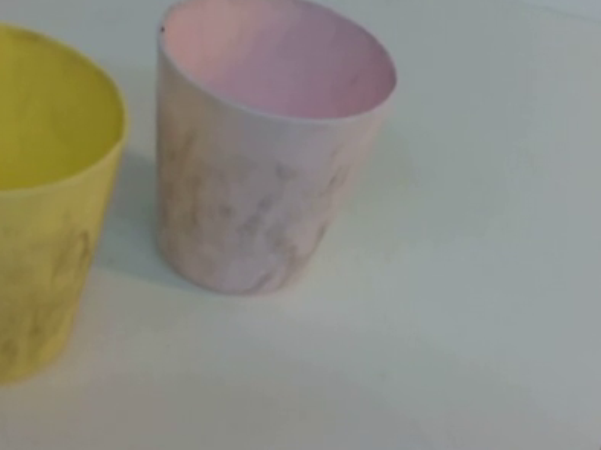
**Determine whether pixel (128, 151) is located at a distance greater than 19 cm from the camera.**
Yes

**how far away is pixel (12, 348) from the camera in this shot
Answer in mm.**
311 mm

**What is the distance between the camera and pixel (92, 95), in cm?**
30.5 cm

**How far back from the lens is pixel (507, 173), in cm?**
50.9 cm

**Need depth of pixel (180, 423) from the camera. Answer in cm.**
33.1 cm

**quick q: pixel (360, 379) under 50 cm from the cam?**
Yes

